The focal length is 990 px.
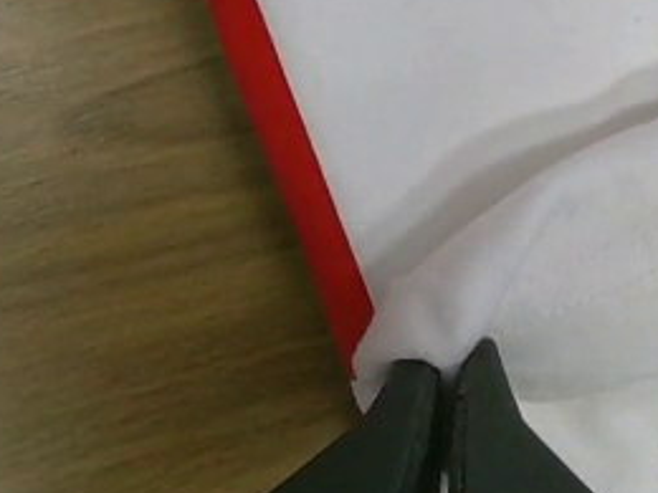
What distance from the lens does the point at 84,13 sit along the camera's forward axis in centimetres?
14.7

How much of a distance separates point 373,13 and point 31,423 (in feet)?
0.27

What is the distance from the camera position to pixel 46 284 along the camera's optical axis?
15.6cm

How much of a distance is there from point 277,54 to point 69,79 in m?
0.03

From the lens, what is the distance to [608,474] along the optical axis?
172 mm

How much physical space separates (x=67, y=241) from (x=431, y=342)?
5.6 centimetres

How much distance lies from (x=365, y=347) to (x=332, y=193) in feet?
0.08

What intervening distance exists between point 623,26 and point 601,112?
1.5 cm

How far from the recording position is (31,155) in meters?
0.15

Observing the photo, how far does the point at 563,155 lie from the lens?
0.525 feet

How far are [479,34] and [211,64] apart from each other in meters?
0.04

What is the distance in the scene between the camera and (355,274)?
0.16 metres

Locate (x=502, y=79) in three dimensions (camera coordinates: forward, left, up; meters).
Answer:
(0.156, -0.028, 0.027)

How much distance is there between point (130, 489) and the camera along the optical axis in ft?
0.54

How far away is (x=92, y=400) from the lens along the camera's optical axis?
0.16m

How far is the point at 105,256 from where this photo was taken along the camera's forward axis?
156 mm

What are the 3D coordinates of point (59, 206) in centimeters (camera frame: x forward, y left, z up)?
(15.3, 3.9, 0.6)

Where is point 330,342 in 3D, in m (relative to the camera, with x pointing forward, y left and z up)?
(0.165, -0.001, -0.016)
